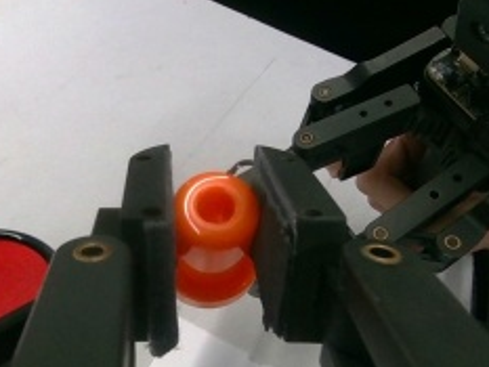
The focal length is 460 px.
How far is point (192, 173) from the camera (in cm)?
30.1
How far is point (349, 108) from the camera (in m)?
0.19
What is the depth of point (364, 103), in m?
0.18
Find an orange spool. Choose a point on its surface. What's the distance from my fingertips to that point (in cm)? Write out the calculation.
Where the fingertips would meet: at (200, 209), depth ≈ 10.8 cm
Orange spool: at (215, 202), depth ≈ 10.1 cm
Ahead = object depth - fingertip depth = 10.1 - 10.8 = -0.7 cm
Right of the fingertips ≈ 0.3 cm
Down from the fingertips ≈ -0.1 cm
Total distance = √(ahead² + right² + down²) = √((-0.7)² + 0.3² + (-0.1)²) = 0.8 cm
